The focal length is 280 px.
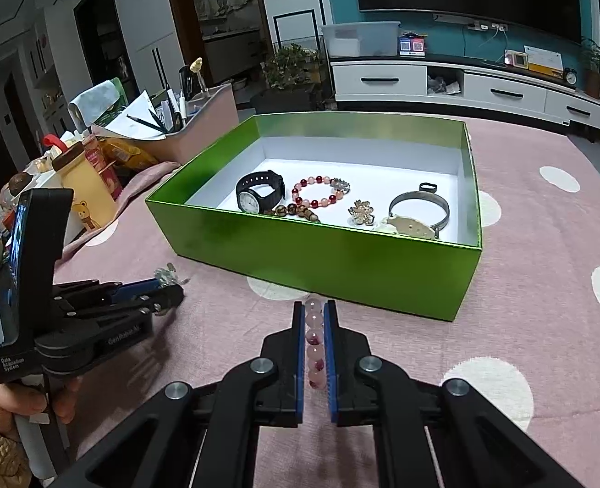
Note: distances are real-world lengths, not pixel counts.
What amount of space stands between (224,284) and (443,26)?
2.093m

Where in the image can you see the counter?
[571,307]

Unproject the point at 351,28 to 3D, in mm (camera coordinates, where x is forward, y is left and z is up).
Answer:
(1318, -293, 1302)

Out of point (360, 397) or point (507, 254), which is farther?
point (507, 254)

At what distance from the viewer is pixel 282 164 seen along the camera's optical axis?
38.4cm

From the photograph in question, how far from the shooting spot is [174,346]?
0.203m

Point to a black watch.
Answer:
(259, 190)

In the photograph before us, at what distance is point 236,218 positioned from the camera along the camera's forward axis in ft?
0.624

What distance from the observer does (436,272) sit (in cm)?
14.8

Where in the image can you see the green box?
(320, 256)

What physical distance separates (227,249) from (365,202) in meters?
0.135

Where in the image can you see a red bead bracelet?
[320, 192]

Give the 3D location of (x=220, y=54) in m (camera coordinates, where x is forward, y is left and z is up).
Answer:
(2.607, 0.942, 2.150)

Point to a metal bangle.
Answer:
[419, 211]

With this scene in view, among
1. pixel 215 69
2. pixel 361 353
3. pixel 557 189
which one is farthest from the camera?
pixel 215 69

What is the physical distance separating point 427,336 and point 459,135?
0.222 meters

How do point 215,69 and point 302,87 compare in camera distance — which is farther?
point 215,69

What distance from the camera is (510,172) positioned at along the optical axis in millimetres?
287

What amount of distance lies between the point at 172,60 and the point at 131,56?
634 mm

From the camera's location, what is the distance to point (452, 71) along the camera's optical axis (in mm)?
1354

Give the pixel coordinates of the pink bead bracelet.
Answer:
(313, 344)

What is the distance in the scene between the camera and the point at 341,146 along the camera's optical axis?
1.108 ft

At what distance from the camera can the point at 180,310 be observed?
0.753ft
